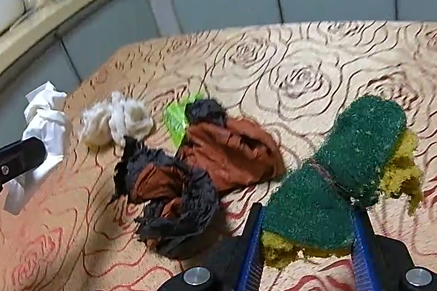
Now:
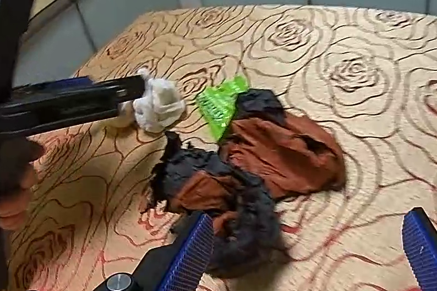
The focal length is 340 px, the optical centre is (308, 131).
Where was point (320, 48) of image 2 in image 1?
[273, 62]
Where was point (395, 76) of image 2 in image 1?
[338, 79]
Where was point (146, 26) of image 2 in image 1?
[124, 56]
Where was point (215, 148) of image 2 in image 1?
[173, 153]
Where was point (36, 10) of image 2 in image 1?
[24, 48]
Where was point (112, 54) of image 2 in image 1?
[94, 84]
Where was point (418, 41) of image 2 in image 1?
[364, 46]
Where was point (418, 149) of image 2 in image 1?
hidden
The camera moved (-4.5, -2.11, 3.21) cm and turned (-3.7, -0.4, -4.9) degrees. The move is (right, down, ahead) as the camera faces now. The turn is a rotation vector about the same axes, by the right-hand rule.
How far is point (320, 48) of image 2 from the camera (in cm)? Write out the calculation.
Same point in image 1: (273, 62)
Lens distortion: small
Without the rotation = (273, 62) rotated by (3.7, 0.4, 4.9) degrees = (282, 36)
Shift in x = 282 - 320 = -38 px
Pixels from centre = 282 - 308 = -26 px
Depth = (focal length * move right - pixels from centre * move ahead) / shift = (340 * (-4.5) - (-26) * 3.21) / (-38) = (-1530 - (-83.46)) / (-38) = -1446.54 / (-38) = 38.1 cm
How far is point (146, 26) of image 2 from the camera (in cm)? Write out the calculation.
Same point in image 1: (124, 56)
Lens distortion: too large to triangulate
Depth by eye ~ 49.0 cm
